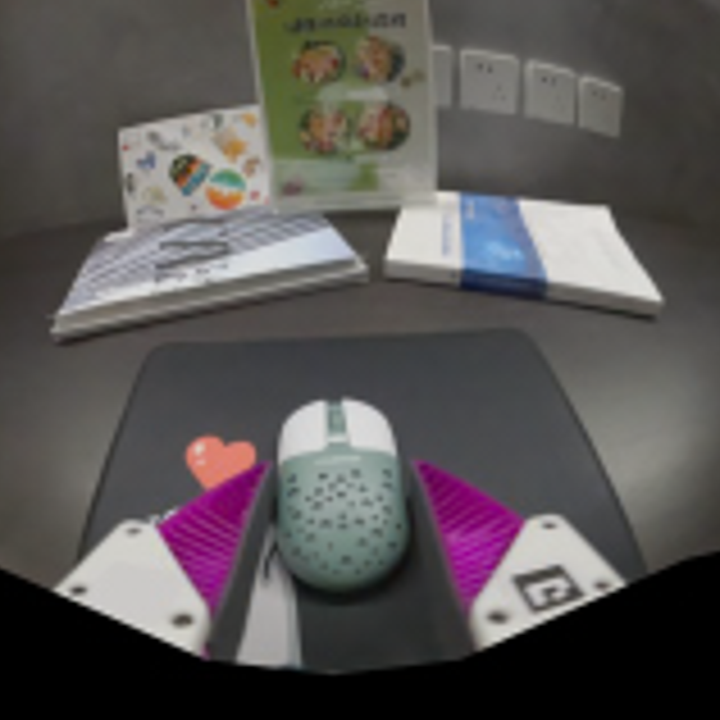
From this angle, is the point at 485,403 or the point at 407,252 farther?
the point at 407,252

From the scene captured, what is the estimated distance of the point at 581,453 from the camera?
0.216m

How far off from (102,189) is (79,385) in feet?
1.427

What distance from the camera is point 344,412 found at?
210 millimetres

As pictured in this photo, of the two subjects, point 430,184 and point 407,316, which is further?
point 430,184

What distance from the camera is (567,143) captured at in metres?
0.492

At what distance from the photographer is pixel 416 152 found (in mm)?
439

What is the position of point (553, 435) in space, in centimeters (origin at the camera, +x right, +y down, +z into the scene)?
(12.2, 5.0, 22.9)

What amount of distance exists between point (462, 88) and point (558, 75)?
0.164 metres

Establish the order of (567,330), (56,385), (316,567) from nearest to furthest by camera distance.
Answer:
(316,567) < (56,385) < (567,330)

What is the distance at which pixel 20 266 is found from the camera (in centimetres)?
41.8

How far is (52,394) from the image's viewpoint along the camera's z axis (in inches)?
9.53

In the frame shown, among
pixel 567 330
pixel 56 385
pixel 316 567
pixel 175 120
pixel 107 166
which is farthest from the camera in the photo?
pixel 107 166

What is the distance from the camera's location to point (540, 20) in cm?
36.5

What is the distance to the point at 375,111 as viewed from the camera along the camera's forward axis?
405 mm

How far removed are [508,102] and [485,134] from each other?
0.063 metres

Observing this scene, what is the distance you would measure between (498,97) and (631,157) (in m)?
0.278

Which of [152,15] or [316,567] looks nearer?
[316,567]

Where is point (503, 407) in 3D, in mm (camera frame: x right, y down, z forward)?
(93, 33, 248)

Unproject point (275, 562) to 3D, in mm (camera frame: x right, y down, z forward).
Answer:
(-38, 98, 169)

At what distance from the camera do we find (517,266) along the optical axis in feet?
1.167

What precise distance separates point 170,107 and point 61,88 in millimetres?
221

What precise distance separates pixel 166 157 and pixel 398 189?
0.320 metres
